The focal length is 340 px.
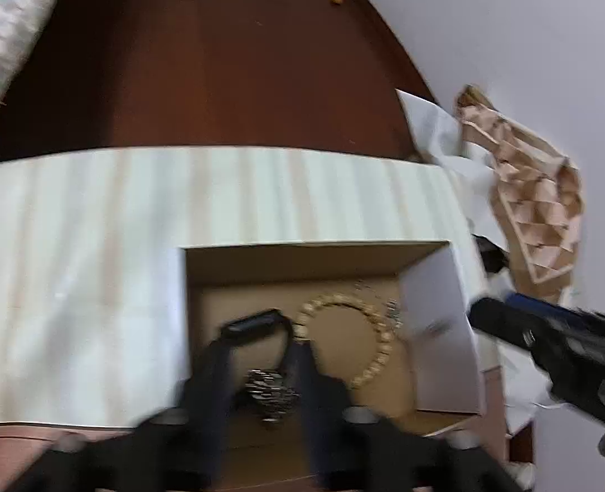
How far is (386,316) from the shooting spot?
0.851ft

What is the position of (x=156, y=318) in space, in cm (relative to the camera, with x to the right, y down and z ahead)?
(-9.6, 4.8, 20.8)

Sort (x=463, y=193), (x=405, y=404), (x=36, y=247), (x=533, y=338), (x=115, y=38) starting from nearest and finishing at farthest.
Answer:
(x=533, y=338) < (x=36, y=247) < (x=405, y=404) < (x=463, y=193) < (x=115, y=38)

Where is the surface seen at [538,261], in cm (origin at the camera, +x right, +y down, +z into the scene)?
(50.8, 2.7, 60.5)

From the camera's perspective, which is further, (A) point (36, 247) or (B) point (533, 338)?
(A) point (36, 247)

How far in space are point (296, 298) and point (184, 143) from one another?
65.2 cm

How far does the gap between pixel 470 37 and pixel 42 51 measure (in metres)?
1.345

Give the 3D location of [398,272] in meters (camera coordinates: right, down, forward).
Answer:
(0.079, 0.021, 0.270)

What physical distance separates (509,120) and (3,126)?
1320mm

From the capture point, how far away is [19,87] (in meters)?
0.667

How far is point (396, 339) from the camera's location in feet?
0.839

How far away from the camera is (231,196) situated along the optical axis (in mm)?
257

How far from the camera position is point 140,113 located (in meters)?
0.754

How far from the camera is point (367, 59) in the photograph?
1.128 meters

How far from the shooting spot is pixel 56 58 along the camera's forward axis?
741mm

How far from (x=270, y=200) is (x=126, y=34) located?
1.025 m

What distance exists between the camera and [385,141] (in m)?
0.971

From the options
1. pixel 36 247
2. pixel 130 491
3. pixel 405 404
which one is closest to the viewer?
pixel 130 491

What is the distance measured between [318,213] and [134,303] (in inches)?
6.17

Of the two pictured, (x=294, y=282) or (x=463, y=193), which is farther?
(x=463, y=193)

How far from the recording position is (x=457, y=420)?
181 mm

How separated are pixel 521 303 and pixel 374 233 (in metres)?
0.144

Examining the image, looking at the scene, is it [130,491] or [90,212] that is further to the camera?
[90,212]
